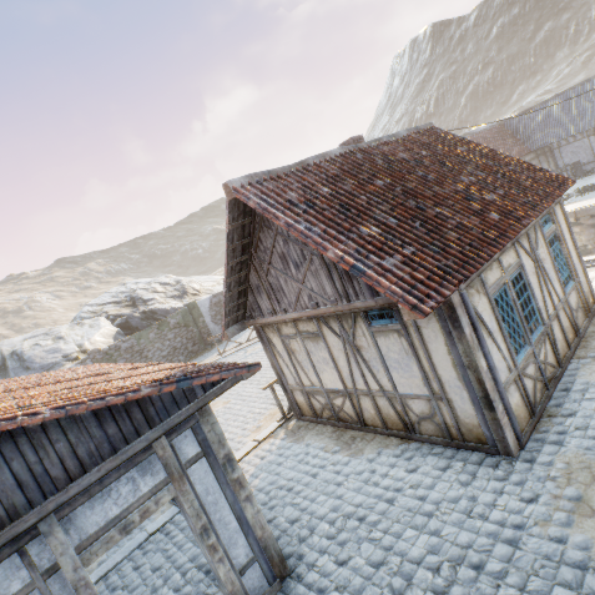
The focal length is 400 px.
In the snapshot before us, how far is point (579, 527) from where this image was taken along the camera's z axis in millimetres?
5079

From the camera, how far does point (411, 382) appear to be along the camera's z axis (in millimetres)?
7480

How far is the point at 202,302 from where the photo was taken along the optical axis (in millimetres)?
26810

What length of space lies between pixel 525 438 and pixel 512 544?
6.44ft

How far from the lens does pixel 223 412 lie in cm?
1407

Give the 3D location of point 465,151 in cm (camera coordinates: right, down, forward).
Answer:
(456, -398, 1061)

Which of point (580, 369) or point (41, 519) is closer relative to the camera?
point (41, 519)

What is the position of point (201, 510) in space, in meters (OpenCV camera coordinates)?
(-1.30, 2.87, 5.56)

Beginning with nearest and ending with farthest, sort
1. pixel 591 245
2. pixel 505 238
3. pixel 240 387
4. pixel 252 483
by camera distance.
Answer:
pixel 505 238 → pixel 252 483 → pixel 240 387 → pixel 591 245

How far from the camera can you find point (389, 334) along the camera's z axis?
24.1ft

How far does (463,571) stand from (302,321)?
17.2ft

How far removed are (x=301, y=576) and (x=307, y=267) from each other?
16.4 feet

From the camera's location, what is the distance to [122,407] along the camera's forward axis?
5124 mm

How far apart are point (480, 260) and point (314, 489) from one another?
5305 mm

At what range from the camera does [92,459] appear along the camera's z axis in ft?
16.0

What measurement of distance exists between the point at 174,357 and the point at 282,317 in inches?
712

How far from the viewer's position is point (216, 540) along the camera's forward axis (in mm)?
5636

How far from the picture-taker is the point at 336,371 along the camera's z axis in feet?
29.2

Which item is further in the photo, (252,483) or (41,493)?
(252,483)

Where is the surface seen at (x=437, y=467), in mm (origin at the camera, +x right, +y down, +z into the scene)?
(2435, 2932, 7108)

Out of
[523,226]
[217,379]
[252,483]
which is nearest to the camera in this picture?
[217,379]

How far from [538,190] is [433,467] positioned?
6670 millimetres

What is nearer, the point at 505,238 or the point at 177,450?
the point at 177,450
